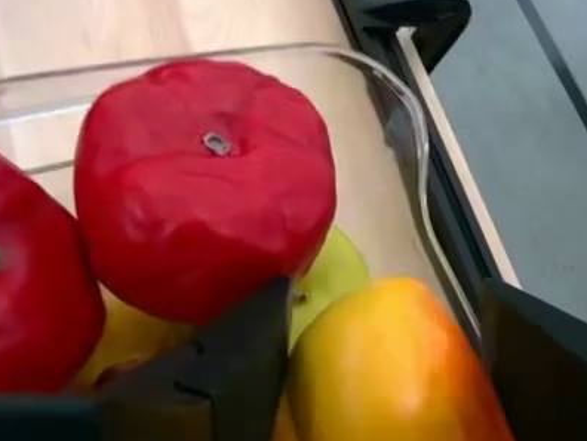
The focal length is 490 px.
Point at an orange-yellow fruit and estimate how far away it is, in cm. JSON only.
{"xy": [384, 382], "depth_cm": 8.6}
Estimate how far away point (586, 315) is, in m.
1.39
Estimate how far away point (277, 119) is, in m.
0.11
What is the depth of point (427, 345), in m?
0.09
